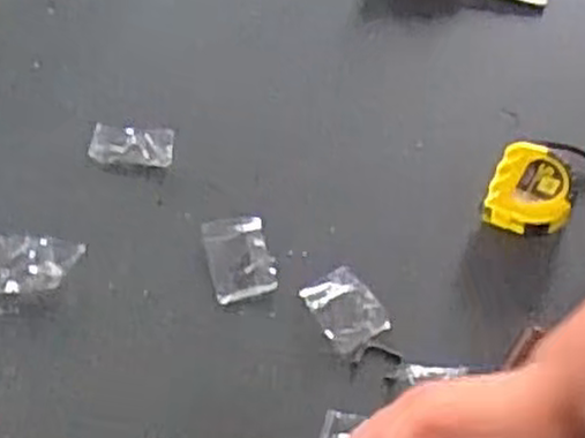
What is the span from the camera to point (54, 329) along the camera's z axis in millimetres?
684

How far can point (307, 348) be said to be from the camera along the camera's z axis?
0.66m

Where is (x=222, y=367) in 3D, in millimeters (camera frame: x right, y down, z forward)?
(-53, 113, 665)

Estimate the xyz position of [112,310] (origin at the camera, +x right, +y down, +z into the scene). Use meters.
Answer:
(-0.138, 0.072, 0.689)

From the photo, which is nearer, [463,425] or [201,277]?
[463,425]

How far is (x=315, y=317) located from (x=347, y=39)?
32.1 centimetres

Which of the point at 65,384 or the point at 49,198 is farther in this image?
the point at 49,198

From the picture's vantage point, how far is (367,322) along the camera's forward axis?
0.66 meters

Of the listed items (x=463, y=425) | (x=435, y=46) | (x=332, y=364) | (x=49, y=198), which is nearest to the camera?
(x=463, y=425)

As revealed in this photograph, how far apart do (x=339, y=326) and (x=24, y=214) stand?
27.4 centimetres

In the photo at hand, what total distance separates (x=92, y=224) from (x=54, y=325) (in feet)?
0.29

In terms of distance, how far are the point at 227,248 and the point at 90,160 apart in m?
0.15

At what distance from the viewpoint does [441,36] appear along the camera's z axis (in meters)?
0.87

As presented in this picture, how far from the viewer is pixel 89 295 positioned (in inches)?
27.38

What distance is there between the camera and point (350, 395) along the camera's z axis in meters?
0.65

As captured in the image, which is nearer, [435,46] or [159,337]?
[159,337]

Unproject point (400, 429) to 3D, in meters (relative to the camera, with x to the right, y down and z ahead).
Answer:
(0.048, 0.093, 0.376)

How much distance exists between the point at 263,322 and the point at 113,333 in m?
0.12

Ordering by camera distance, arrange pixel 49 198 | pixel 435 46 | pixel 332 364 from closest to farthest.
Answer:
pixel 332 364
pixel 49 198
pixel 435 46

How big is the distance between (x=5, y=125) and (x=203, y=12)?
0.689 feet

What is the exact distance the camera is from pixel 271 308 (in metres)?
0.68

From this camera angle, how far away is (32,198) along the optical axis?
2.434 ft

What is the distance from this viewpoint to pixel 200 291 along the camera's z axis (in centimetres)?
69.2
